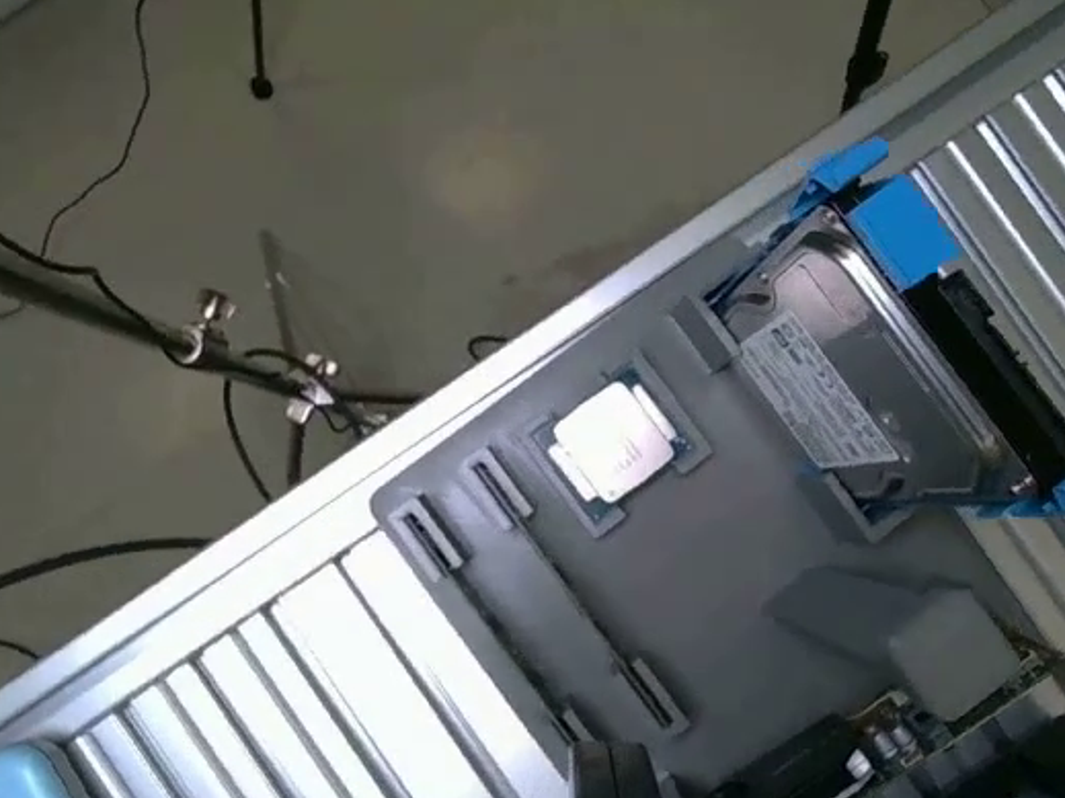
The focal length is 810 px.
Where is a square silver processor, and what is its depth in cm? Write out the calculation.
Position in the image: (612, 444)
Opposite edges: (567, 477), (659, 409)
Span in the image = sqrt((659 - 567)**2 + (477 - 409)**2) = 114 px
Actual span ~ 5.0 cm
Depth = focal length * actual span / span in the image = 810 * 5.0 / 114 = 35.5 cm
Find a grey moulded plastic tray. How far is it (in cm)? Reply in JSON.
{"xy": [768, 575], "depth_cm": 36.0}
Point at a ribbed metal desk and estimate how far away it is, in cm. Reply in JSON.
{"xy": [362, 667], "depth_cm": 36.5}
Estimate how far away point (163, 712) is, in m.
0.362
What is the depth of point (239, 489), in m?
1.208
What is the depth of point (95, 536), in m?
1.205
